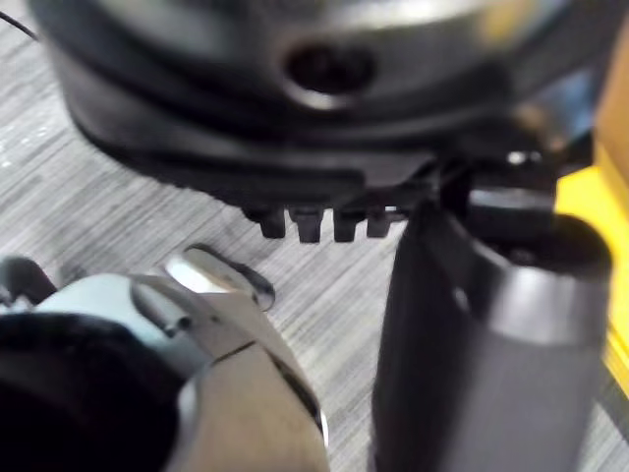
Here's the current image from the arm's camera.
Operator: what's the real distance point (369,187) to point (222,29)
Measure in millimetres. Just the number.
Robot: 37
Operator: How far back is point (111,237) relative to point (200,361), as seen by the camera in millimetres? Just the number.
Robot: 473
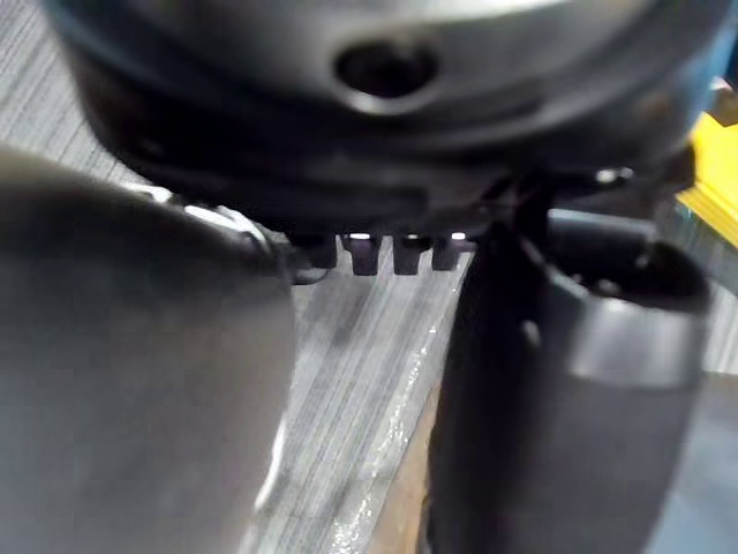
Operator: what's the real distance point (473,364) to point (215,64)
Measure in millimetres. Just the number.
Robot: 56
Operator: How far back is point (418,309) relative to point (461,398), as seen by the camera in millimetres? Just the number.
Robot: 570
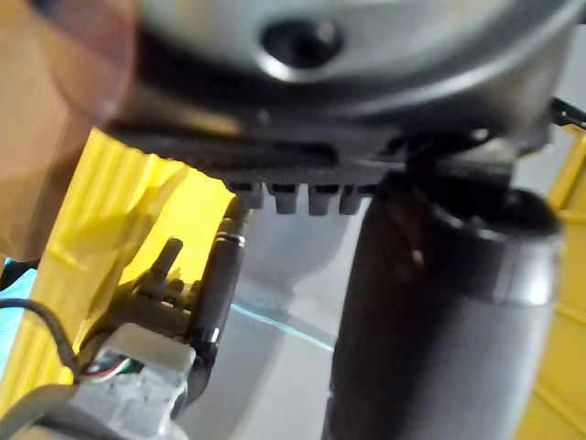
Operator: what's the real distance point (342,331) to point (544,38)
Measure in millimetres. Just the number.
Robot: 66
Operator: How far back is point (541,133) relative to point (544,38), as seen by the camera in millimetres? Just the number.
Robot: 37
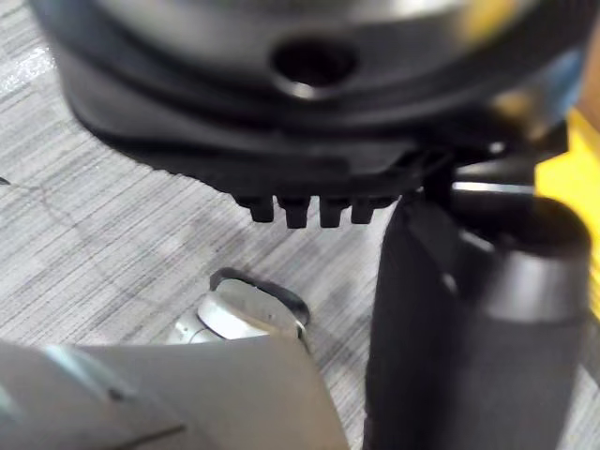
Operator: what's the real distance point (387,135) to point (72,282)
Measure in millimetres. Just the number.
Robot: 664
